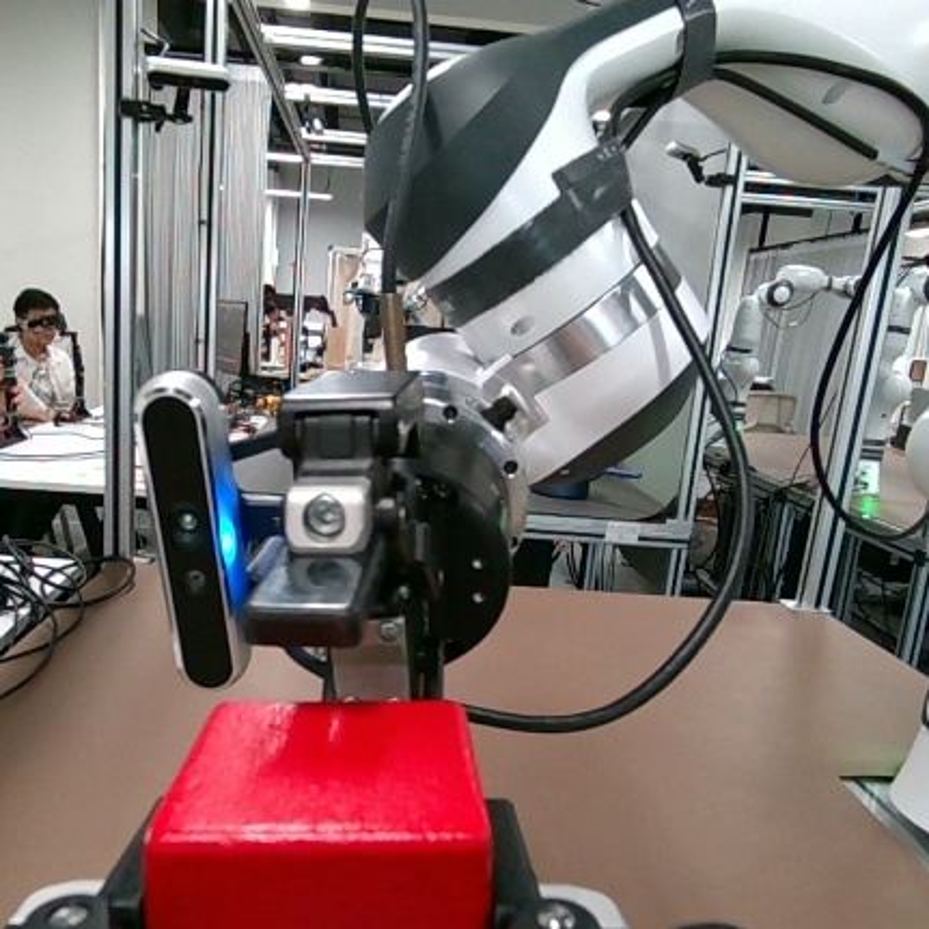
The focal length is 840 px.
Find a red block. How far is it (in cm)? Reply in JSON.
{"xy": [320, 852], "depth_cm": 11.4}
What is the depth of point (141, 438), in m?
0.195
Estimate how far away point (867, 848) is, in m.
0.745
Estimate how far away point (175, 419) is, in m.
0.192
